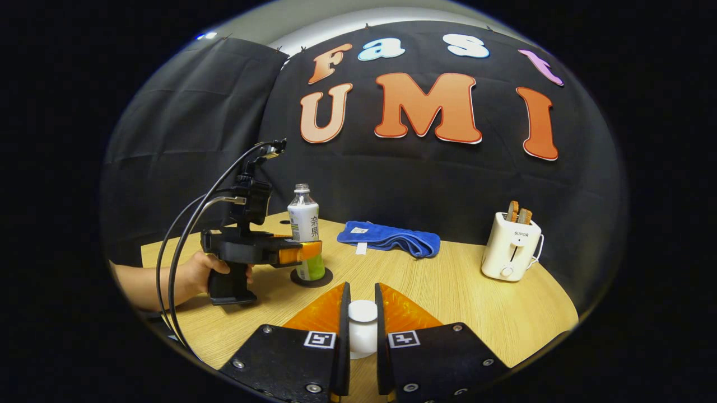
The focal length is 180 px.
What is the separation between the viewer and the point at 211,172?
2.047 feet

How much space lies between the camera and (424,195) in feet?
1.746

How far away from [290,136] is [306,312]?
839 mm

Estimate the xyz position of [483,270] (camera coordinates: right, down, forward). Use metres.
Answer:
(0.289, 0.173, 0.320)

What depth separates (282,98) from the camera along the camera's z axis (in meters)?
0.743

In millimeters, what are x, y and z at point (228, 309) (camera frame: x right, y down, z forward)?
(-222, 199, 186)

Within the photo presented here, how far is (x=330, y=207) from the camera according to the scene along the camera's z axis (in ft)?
2.329

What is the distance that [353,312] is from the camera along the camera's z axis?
0.337ft

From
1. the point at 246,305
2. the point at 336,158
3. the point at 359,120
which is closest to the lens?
the point at 246,305

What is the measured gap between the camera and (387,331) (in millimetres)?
77

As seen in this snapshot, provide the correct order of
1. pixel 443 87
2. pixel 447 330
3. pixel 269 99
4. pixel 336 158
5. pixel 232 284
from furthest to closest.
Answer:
1. pixel 269 99
2. pixel 336 158
3. pixel 443 87
4. pixel 232 284
5. pixel 447 330

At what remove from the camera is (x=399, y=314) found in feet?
0.315

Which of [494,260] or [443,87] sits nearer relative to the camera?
[494,260]

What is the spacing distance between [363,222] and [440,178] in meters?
0.320

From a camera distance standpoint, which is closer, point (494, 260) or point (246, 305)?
point (246, 305)

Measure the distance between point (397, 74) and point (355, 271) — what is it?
711 mm

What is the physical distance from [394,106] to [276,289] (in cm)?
65.1

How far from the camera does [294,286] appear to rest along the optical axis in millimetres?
297

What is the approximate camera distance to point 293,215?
10.51 inches

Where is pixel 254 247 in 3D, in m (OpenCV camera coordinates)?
(-0.124, 0.056, 0.177)

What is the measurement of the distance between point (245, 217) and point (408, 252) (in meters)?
0.429

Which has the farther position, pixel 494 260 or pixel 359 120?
pixel 359 120
